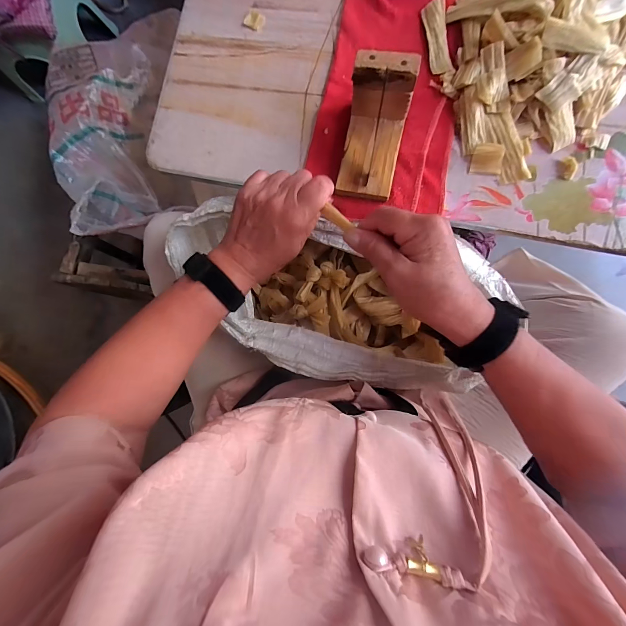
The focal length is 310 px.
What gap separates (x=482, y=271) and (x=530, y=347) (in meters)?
0.126

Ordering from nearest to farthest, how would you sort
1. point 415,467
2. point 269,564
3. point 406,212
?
point 269,564
point 415,467
point 406,212

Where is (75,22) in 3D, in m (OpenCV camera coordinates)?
(-0.624, -0.763, 0.812)

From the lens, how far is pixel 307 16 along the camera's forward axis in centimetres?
38.1

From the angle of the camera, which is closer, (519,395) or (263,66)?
(519,395)

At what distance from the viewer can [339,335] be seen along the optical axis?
1.396 feet

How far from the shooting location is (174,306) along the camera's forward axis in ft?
0.944

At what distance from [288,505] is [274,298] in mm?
291

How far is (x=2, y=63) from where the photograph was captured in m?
0.845

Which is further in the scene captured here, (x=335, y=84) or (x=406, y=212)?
(x=335, y=84)

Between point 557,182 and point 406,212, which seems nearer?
point 406,212

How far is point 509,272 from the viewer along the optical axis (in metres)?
0.559

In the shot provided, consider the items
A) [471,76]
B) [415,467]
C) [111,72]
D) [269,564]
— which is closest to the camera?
[269,564]

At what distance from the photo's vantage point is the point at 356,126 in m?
0.344

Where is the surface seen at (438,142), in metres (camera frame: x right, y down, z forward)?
(0.142, -0.193, 0.349)

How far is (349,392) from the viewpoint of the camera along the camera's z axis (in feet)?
1.072

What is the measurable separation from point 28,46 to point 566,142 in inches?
48.12

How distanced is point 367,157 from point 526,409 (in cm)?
29.2

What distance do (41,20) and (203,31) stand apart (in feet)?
2.276

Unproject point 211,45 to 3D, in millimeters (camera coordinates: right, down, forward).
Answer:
(-130, -342, 394)

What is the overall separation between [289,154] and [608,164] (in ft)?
1.151

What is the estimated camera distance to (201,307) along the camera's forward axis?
0.299m

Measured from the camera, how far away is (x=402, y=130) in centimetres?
34.6
